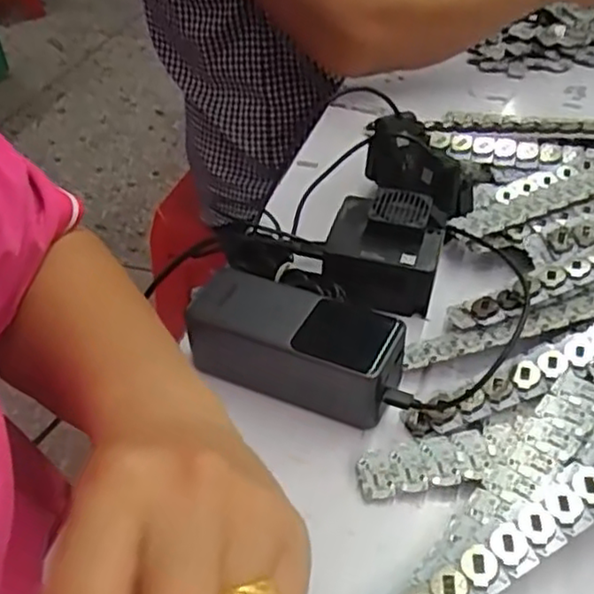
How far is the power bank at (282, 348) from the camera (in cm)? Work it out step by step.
Edges: (189, 308), (400, 382)
Physical size ≈ 14.0 cm
Size in pixels = √((400 − 189)² + (382 − 308)²) = 224 px
Focal length ≈ 670 px
Distance = focal length × physical size / size in pixels = 670 × 14.0 / 224 = 41.9 cm
